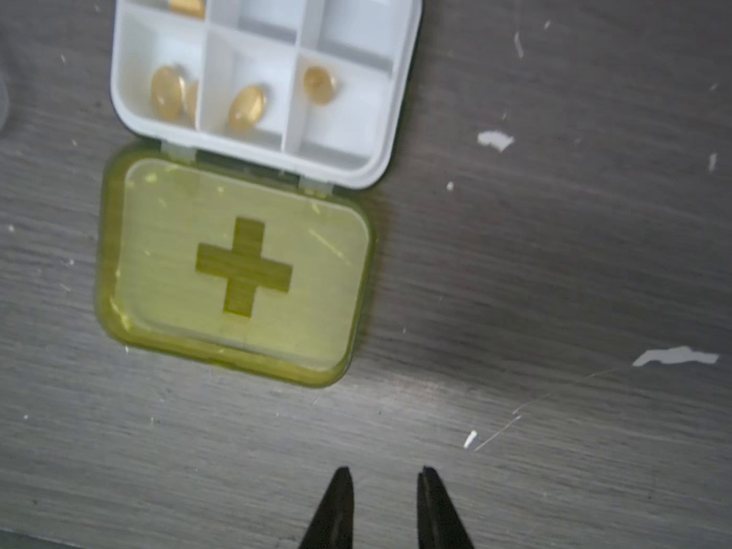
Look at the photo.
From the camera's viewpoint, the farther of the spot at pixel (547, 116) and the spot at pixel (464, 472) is the spot at pixel (464, 472).
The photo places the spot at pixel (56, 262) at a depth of 15.1 centimeters.
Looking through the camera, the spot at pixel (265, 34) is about 12.9 centimeters away.
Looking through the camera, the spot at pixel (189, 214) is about 14.0 centimeters away.
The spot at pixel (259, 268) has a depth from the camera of 14.1 centimeters.
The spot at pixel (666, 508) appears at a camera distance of 14.0 centimeters.
